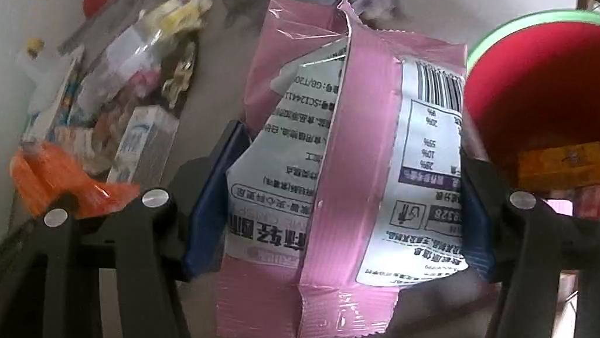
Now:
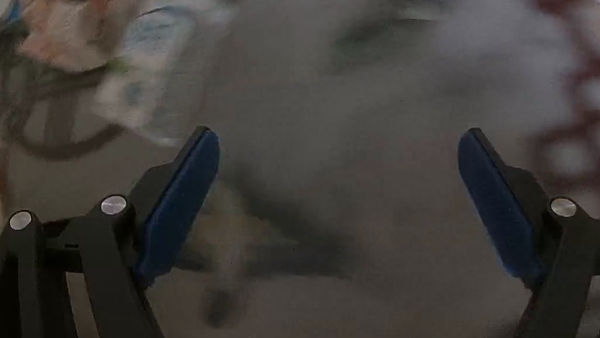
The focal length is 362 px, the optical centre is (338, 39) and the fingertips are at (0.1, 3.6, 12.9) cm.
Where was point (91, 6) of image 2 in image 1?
[99, 129]
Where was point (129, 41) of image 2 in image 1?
[121, 148]
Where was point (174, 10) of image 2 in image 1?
[145, 125]
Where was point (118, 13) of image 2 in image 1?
[115, 132]
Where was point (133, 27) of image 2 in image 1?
[123, 139]
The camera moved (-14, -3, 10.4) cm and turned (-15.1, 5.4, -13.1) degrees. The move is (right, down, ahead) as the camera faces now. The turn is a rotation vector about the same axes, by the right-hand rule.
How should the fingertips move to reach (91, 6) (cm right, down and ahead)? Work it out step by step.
Match in image 1: (99, 129)
Lens distortion: too large to triangulate
Estimated depth ≈ 24.0 cm
Right of the camera ≈ -19.9 cm
Down from the camera ≈ -2.7 cm
Offset = (right, down, depth) − fingertips = (-19.9, -2.7, 24.0) − (0.1, 3.6, 12.9) = (-20.0, -6.3, 11.1) cm
Is that point where the fingertips would close? no
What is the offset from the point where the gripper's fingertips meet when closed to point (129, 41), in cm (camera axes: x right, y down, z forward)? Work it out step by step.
Match in image 1: (121, 148)
Lens distortion: too large to triangulate
Estimated depth ≈ 22.1 cm
Right of the camera ≈ -14.5 cm
Down from the camera ≈ 0.1 cm
Offset = (right, down, depth) − fingertips = (-14.5, 0.1, 22.1) − (0.1, 3.6, 12.9) = (-14.6, -3.5, 9.2) cm
Is that point where the fingertips would close? no
